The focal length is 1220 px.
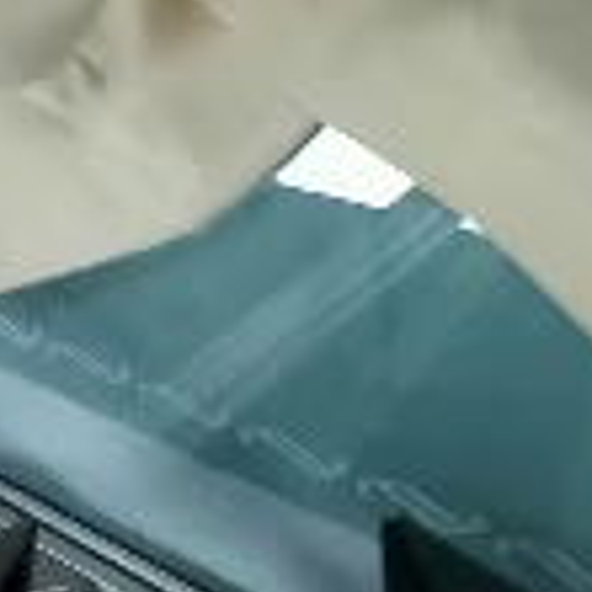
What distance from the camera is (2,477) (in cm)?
39.5

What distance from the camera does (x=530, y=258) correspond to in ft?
0.696

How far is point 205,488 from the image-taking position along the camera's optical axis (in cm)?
32.3

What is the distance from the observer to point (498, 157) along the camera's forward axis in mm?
207

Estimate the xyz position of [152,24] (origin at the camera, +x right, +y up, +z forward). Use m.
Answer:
(-0.028, 0.052, 0.234)

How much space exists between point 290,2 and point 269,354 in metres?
0.088

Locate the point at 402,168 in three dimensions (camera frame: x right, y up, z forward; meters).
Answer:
(0.019, 0.023, 0.220)

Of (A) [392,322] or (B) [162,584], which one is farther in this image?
(B) [162,584]

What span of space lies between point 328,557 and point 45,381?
0.324 ft

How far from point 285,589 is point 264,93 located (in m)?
0.150

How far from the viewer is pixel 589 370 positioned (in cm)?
22.0

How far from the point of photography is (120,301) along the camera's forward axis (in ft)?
0.989

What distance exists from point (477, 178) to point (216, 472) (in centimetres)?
13.3

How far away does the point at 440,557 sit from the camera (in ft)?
0.583

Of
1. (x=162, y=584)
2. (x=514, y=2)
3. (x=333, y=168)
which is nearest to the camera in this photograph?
(x=514, y=2)

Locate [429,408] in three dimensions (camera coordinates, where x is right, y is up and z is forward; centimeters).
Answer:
(2.7, -2.3, 25.1)

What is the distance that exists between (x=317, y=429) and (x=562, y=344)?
0.244 feet

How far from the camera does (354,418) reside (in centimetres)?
26.8

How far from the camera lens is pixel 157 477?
1.099 feet

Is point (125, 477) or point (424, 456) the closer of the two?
point (424, 456)

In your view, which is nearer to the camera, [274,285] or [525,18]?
[525,18]

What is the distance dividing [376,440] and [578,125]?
0.318 feet

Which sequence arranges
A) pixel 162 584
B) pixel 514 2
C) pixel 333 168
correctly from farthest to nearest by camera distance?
pixel 162 584 → pixel 333 168 → pixel 514 2
